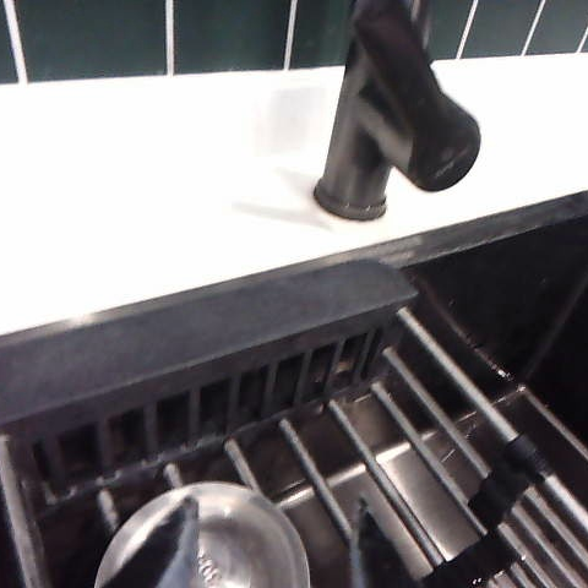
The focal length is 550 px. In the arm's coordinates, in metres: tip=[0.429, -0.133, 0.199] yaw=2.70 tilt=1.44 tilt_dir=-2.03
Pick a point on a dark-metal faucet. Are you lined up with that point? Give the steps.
Dark-metal faucet: at (397, 119)
Going straight down, the gripper lands: below the image
Error right in the image ~ 0.039 m
Error up in the image ~ 0.212 m
Image right, in the arm's axes = (cos(yaw), sin(yaw)) = (cos(2.70), sin(2.70)) = (-0.904, 0.427)
Image up, in the arm's axes = (-sin(yaw), cos(yaw)) = (-0.427, -0.904)
Move = error right * image right + error up * image up = 0.039 * (-0.904, 0.427) + 0.212 * (-0.427, -0.904) = (-0.126, -0.175) m
New position = tip + move = (0.429, -0.133) + (-0.126, -0.175) = (0.303, -0.308) m
Distance to move = sqrt((-0.126)**2 + (-0.175)**2) = 0.216 m
Lined up (within 0.02 m)? 0.216 >= 0.02, so no
